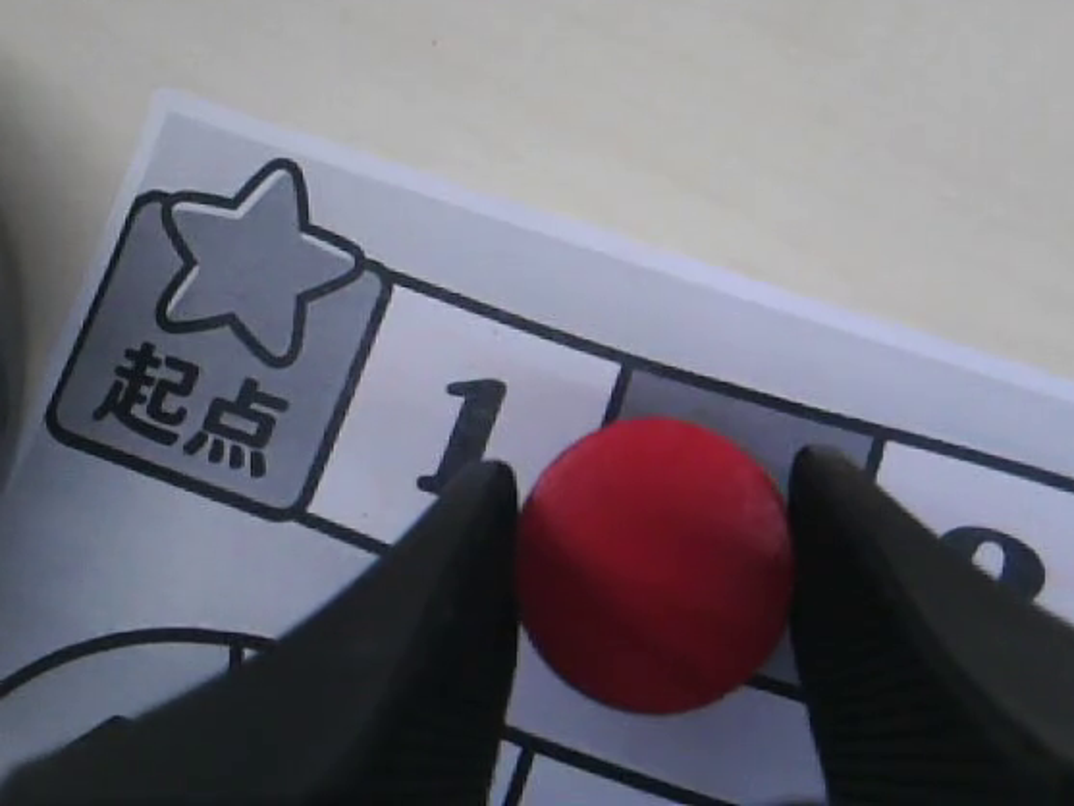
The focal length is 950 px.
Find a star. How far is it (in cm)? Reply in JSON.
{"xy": [255, 255], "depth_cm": 17.9}
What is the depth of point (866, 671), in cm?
8.7
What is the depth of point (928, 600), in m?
0.08
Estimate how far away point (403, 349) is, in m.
0.17
